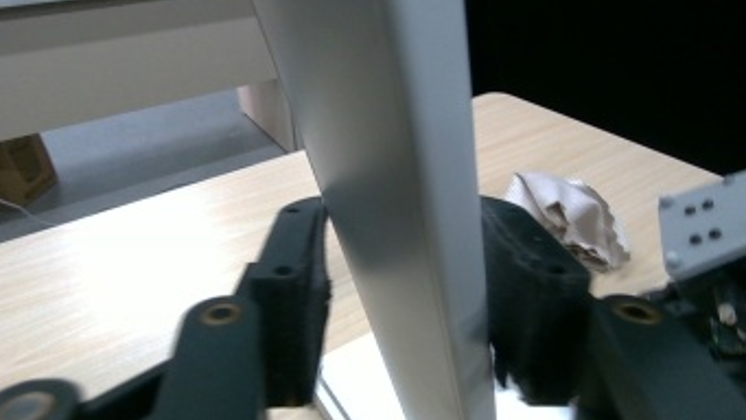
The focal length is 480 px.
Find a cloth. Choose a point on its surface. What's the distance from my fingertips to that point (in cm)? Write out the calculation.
Where the fingertips would meet: at (400, 233), depth ≈ 11.4 cm
Cloth: at (563, 202), depth ≈ 38.9 cm
Ahead = object depth - fingertip depth = 38.9 - 11.4 = 27.5 cm
Right of the fingertips ≈ 15.7 cm
Down from the fingertips ≈ -0.7 cm
Straight-line distance = sqrt(ahead^2 + right^2 + down^2) = sqrt(27.5^2 + 15.7^2 + (-0.7)^2) = 31.7 cm
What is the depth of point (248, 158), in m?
1.954
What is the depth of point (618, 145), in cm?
56.2
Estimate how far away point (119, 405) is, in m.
0.062
